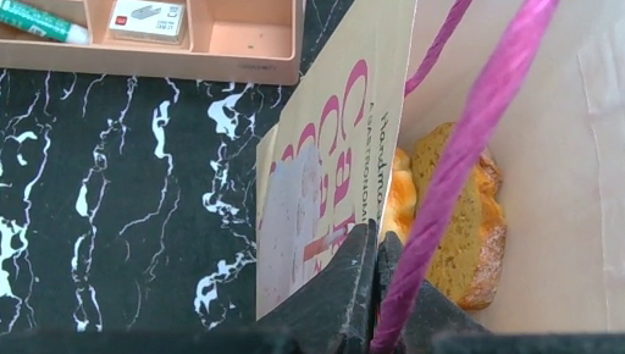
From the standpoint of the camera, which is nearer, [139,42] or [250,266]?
[250,266]

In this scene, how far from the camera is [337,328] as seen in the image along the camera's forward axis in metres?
0.079

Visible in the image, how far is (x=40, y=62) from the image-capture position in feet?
1.556

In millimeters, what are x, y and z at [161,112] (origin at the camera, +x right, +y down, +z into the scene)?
(-125, -54, 467)

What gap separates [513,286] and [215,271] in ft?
0.750

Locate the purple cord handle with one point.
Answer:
(487, 97)

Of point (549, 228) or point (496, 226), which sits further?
point (496, 226)

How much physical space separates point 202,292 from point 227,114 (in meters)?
0.150

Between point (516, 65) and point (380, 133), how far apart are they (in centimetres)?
8.7

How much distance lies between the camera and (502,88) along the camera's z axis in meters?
0.060

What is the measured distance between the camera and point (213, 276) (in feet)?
1.370

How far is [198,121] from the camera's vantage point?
463mm

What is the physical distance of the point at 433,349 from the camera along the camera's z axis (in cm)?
3.4

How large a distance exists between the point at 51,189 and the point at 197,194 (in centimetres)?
11.4

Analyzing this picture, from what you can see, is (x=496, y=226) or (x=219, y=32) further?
(x=219, y=32)

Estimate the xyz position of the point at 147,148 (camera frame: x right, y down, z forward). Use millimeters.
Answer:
(-134, -24, 457)

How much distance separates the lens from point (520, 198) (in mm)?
291

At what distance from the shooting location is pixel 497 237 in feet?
0.977
